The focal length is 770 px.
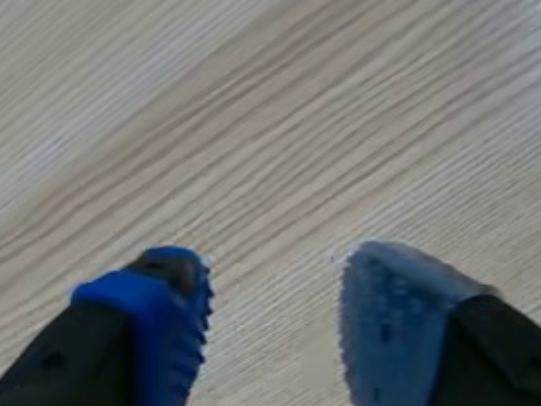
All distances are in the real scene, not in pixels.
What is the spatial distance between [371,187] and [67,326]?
14.6 cm

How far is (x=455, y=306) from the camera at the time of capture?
11.1 centimetres

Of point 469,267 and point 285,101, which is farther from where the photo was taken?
point 285,101

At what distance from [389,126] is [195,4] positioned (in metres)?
0.089

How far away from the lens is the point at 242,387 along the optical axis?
238mm

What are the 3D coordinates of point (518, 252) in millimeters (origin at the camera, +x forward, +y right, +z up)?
(216, 68, -14)

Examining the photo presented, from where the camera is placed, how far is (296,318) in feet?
0.775

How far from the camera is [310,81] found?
25.5 centimetres

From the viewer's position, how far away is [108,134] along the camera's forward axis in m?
0.282

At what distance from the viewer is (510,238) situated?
0.218 metres

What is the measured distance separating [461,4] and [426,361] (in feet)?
0.503

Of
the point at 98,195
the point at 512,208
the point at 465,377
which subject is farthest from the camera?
the point at 98,195

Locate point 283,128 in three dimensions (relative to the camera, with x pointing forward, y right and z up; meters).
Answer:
(0.254, 0.004, 0.024)

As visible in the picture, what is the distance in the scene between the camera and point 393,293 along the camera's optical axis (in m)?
0.125

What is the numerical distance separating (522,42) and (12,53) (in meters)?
0.196

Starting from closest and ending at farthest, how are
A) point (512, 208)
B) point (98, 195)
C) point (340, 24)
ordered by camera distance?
1. point (512, 208)
2. point (340, 24)
3. point (98, 195)

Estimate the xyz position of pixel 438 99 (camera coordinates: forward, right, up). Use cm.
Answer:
(23.6, 5.0, 3.1)

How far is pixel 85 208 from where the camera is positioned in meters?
0.278

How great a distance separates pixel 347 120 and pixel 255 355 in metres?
0.079

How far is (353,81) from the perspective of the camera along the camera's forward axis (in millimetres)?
249

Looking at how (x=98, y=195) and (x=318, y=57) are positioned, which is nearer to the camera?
(x=318, y=57)

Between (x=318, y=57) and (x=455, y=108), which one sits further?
(x=318, y=57)

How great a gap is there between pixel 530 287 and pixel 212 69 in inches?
5.04
